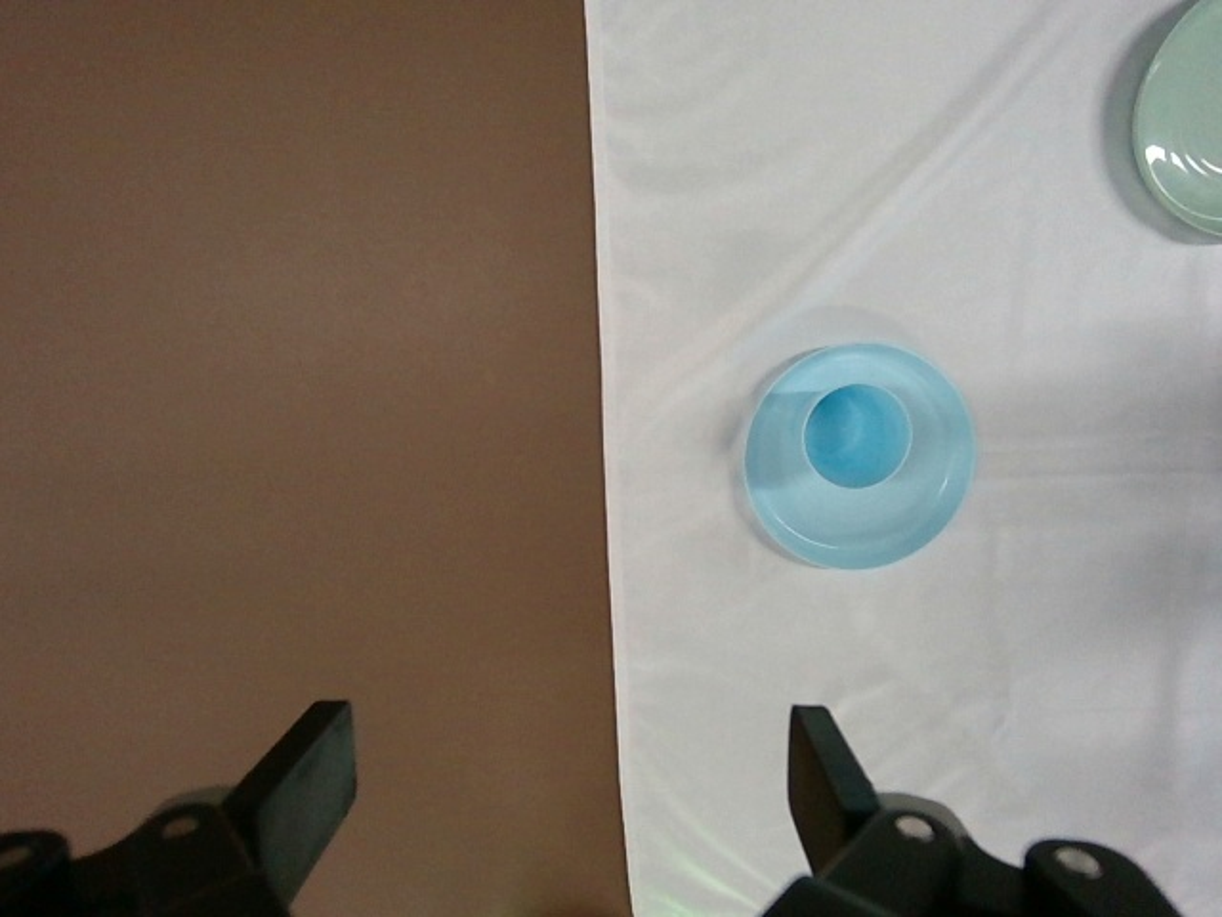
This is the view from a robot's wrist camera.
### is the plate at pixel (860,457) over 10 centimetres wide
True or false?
true

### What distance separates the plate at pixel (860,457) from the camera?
approx. 22.9 inches

